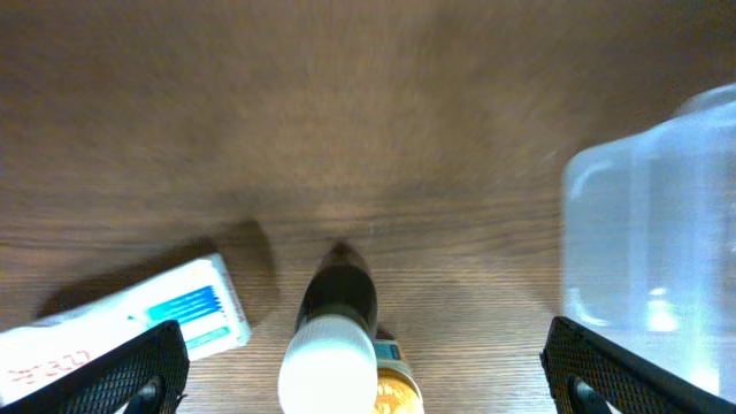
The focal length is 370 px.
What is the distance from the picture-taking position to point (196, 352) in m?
0.19

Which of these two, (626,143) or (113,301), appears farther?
(626,143)

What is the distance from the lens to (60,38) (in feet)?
0.71

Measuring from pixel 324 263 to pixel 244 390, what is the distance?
0.292 ft

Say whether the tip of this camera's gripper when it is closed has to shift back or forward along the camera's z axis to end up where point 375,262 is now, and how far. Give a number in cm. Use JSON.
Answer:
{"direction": "forward", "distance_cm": 12.7}

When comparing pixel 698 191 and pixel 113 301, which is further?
pixel 698 191

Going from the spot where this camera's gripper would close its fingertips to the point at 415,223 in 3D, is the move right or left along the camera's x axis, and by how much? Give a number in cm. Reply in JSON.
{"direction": "right", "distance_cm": 2.9}

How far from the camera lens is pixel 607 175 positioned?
22.6 centimetres

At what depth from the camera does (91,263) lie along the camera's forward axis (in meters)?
0.22

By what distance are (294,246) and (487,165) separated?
12.4cm

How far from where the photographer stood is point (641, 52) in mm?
226

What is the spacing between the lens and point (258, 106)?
0.22m

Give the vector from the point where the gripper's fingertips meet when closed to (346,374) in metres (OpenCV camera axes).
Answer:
(-0.006, 0.015, 0.014)

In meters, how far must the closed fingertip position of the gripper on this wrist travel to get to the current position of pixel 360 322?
0.04

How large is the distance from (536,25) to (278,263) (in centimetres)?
21.1

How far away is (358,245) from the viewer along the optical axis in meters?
0.22

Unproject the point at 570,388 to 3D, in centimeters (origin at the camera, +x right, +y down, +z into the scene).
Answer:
(4.6, 4.1, 8.4)

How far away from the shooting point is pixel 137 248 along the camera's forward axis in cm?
21.7

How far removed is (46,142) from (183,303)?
13.2 cm

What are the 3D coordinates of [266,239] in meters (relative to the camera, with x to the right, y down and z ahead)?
(-0.060, 0.019, 0.220)

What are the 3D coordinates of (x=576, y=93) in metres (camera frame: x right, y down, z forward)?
(0.126, -0.069, 0.225)

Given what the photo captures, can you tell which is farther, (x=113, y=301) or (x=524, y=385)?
(x=524, y=385)

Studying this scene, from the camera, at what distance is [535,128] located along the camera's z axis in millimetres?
224

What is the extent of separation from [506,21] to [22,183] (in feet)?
0.99

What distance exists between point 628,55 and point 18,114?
1.196ft
